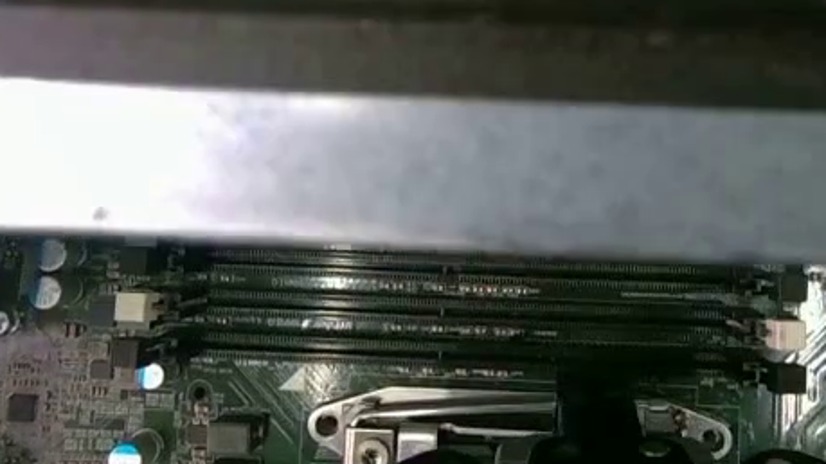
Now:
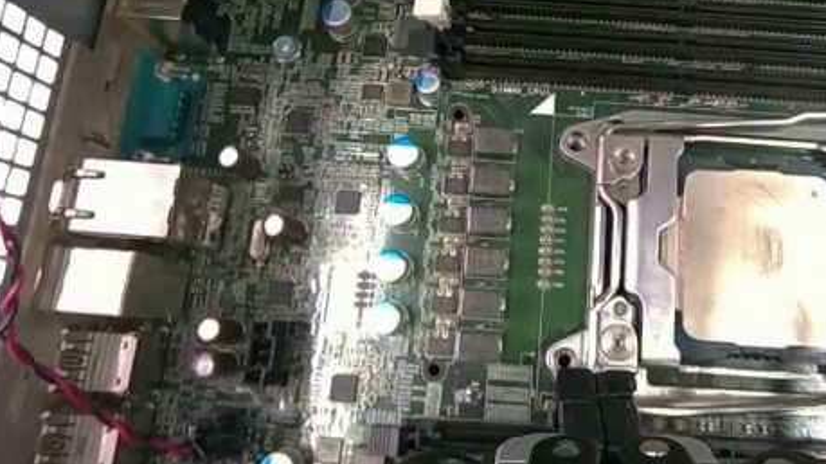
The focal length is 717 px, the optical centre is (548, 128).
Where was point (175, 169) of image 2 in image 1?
out of view
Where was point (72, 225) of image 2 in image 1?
out of view
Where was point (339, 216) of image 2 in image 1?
out of view
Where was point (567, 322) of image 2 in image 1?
out of view
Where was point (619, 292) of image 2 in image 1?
out of view
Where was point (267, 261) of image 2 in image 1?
out of view
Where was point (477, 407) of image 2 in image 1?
out of view
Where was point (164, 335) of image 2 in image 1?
out of view
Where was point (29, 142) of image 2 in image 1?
out of view
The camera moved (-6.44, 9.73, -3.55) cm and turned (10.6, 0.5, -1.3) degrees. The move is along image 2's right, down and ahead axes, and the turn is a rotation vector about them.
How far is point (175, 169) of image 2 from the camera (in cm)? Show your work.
In image 1: out of view, so can't triangulate
Depth by eye ~ 15.8 cm
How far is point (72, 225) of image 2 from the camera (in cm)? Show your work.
In image 1: out of view, so can't triangulate
Depth by eye ~ 15.4 cm
